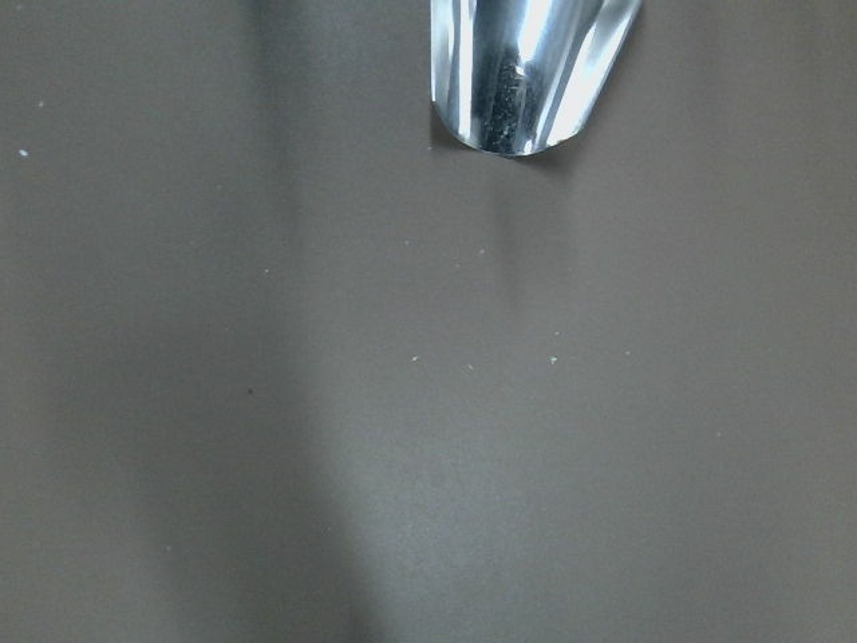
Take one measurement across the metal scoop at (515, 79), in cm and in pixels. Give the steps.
Physical size ≈ 8.0 cm
Edge pixels: (430, 79), (607, 79)
Size in the image = 607 − 430 = 177 px
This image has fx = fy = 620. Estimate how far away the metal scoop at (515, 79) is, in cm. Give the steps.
Depth = focal length × physical size / size in the image = 620 × 8.0 / 177 = 28.0 cm
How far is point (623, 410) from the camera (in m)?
0.308
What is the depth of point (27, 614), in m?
0.299
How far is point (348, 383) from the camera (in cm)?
29.8
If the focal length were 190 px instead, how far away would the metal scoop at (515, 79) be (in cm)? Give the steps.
Depth = focal length × physical size / size in the image = 190 × 8.0 / 177 = 8.6 cm
